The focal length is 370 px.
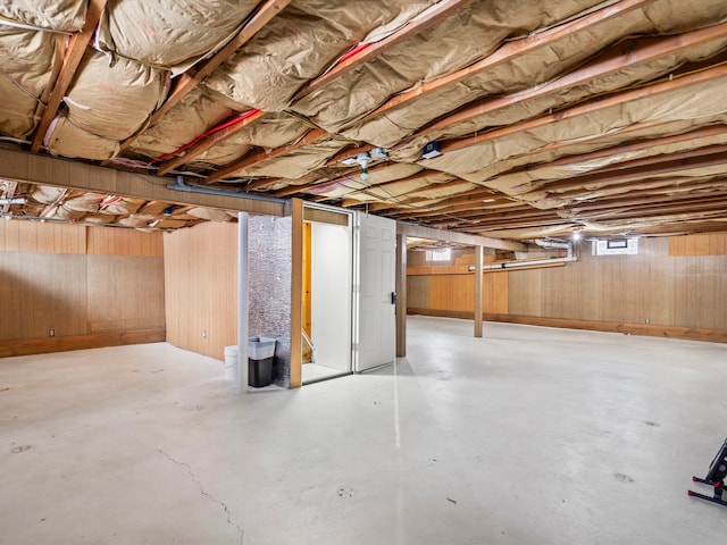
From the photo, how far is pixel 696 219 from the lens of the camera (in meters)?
5.89

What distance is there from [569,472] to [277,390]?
112 inches

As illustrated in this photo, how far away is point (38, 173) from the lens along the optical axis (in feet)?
9.11

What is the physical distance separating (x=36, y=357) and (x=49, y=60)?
6188mm

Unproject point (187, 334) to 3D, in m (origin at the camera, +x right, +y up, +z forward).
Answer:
(-3.03, -1.07, 6.43)

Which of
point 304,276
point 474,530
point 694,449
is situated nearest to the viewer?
point 474,530

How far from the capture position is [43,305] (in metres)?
6.29

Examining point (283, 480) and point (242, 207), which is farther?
point (242, 207)

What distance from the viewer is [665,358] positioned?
19.3 ft

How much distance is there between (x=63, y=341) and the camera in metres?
6.39

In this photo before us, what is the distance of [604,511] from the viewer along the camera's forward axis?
2037 millimetres

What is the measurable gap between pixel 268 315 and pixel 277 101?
2989 millimetres

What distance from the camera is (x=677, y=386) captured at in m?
4.36

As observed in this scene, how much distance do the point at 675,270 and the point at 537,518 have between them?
8351mm

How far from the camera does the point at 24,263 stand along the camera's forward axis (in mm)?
6211

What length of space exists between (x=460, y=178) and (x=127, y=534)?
3.48 metres

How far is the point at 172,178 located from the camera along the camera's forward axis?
11.3 feet

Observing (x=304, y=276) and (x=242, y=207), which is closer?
(x=242, y=207)

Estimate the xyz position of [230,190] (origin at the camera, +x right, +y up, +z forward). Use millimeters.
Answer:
(-1385, 855, 3869)

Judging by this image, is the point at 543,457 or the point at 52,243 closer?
the point at 543,457

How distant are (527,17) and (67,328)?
793cm

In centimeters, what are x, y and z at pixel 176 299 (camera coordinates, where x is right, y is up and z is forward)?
(-342, -49, 683)

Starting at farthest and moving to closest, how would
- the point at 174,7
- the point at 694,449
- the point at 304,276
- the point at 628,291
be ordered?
the point at 628,291, the point at 304,276, the point at 694,449, the point at 174,7
